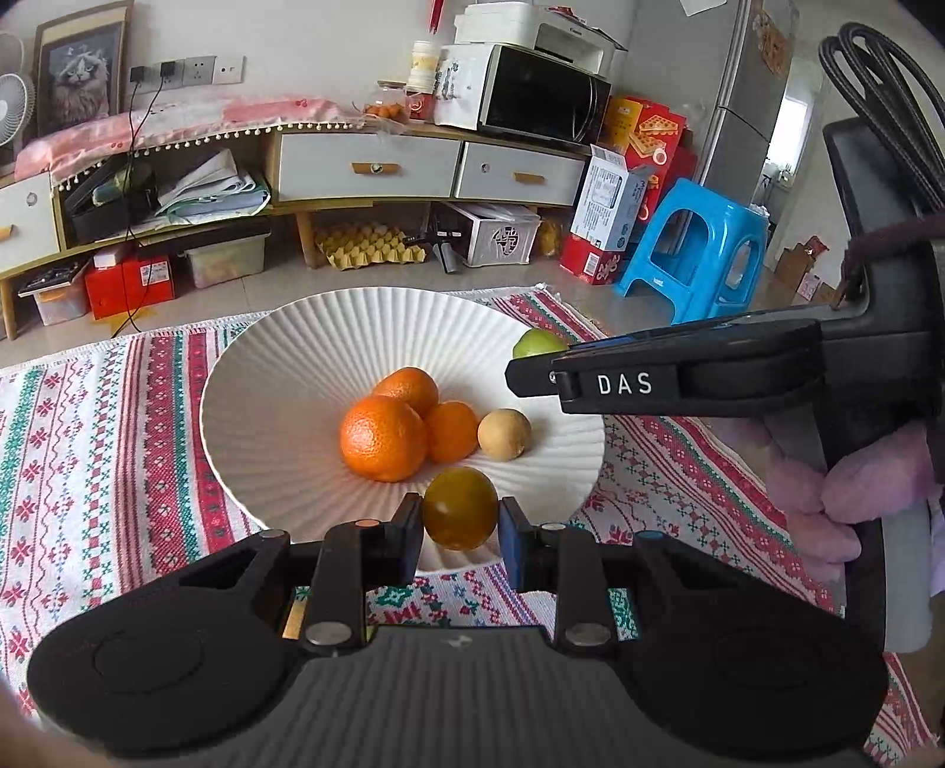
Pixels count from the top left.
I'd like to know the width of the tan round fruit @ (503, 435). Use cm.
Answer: Somewhere near 2.8 cm.
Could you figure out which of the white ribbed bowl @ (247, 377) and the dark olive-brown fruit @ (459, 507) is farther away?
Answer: The white ribbed bowl, by depth.
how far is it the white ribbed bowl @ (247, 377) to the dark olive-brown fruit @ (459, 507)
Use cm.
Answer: Around 14.7 cm.
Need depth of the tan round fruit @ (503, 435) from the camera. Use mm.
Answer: Depth: 218 mm.
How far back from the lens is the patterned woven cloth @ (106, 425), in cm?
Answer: It's roughly 20.1 cm from the lens.
